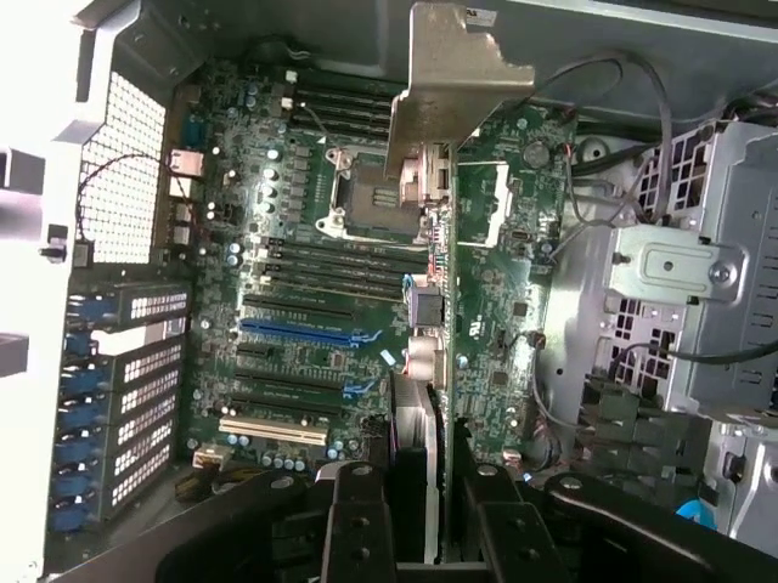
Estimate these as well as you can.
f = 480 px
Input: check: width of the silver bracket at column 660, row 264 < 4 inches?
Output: Yes
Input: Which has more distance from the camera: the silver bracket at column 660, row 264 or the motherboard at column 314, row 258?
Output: The motherboard
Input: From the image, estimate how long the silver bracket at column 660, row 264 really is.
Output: Approximately 8.8 centimeters
